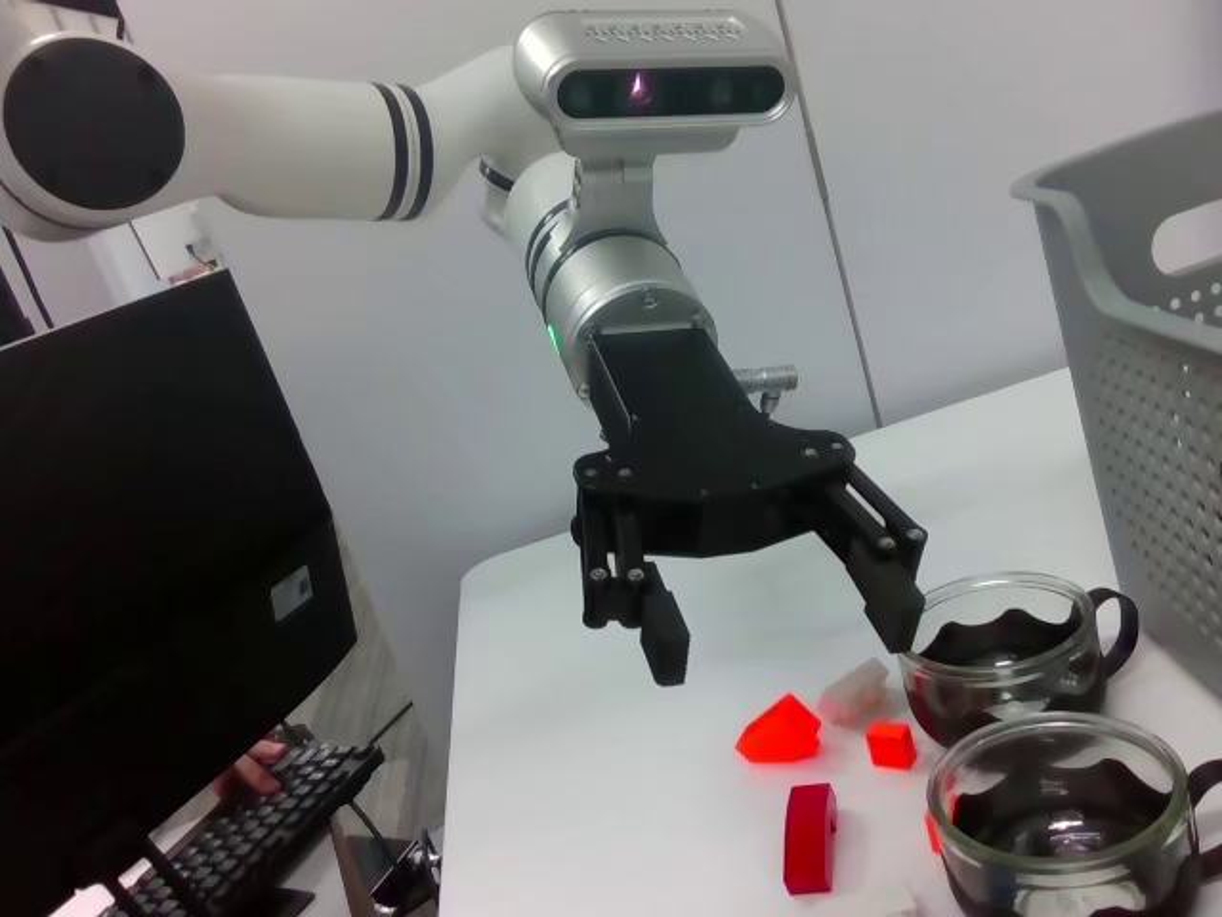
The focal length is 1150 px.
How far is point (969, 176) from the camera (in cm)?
77.4
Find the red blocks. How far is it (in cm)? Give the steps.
Pixel: (781, 726)
Opposite edges: (757, 765), (810, 712)
Apparent size = sqrt((810 - 757)^2 + (765 - 712)^2) = 75 px
True size: about 3.3 cm
Depth = focal length * true size / apparent size = 1150 * 3.3 / 75 = 50.6 cm
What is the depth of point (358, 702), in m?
2.292
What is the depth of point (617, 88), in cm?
40.9
